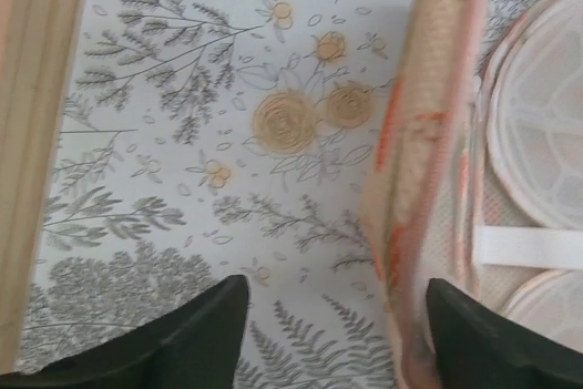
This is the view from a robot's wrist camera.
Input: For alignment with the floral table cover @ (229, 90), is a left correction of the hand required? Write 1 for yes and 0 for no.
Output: 1
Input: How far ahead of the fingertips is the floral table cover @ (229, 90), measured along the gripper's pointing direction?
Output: 6.2in
